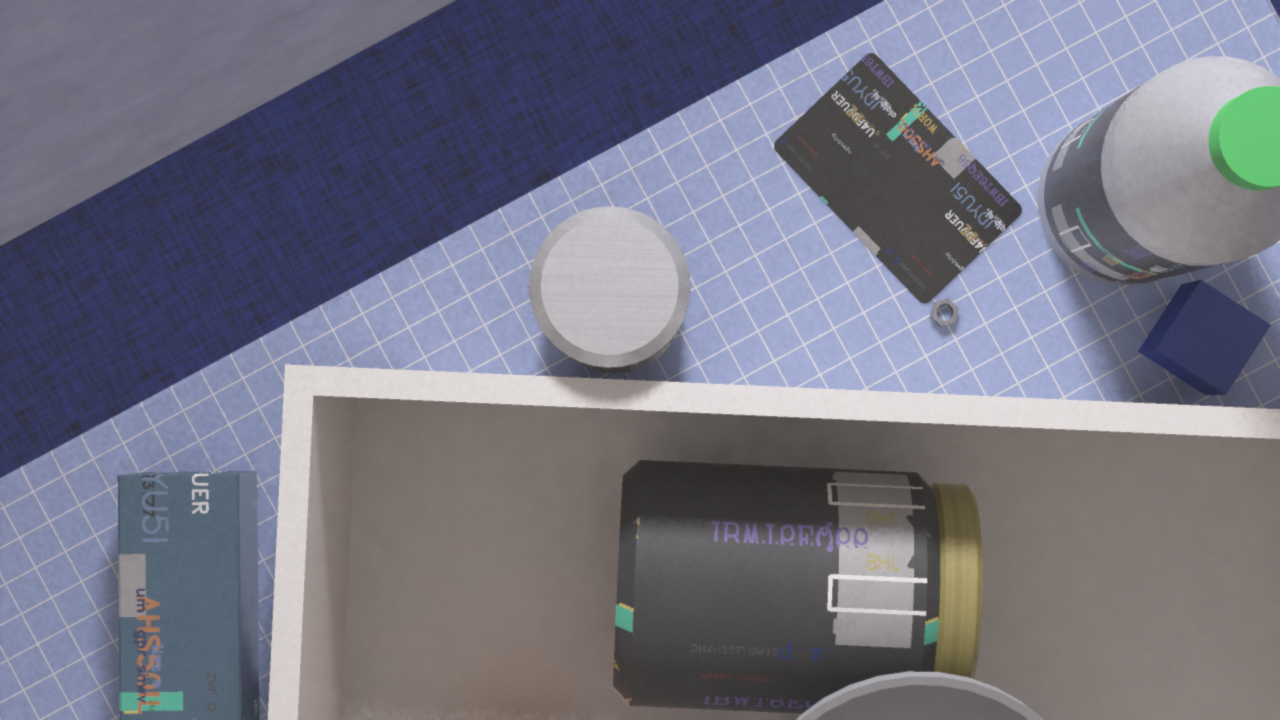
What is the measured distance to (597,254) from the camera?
744mm

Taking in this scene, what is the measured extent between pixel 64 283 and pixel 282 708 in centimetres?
106.6

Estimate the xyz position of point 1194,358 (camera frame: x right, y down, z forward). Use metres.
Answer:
(0.206, -0.001, 0.846)

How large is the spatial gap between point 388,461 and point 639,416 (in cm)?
9.8

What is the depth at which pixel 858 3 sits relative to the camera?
1760 millimetres

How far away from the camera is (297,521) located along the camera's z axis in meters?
0.76

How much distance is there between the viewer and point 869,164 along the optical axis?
87.8 cm

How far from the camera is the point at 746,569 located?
0.79 meters

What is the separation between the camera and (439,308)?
87.8 centimetres

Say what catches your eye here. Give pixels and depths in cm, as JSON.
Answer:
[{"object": "jar", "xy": [789, 583], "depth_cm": 78.4}, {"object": "cube", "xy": [1204, 338], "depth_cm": 84.6}]

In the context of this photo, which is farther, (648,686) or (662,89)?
(662,89)

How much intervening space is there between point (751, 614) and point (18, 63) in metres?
0.71

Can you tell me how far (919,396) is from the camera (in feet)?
2.48

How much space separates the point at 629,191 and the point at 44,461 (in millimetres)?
248

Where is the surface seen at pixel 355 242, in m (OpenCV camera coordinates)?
(-0.219, -0.091, 1.756)

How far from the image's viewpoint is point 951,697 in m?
0.77

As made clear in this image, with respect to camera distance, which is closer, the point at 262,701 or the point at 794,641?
the point at 794,641
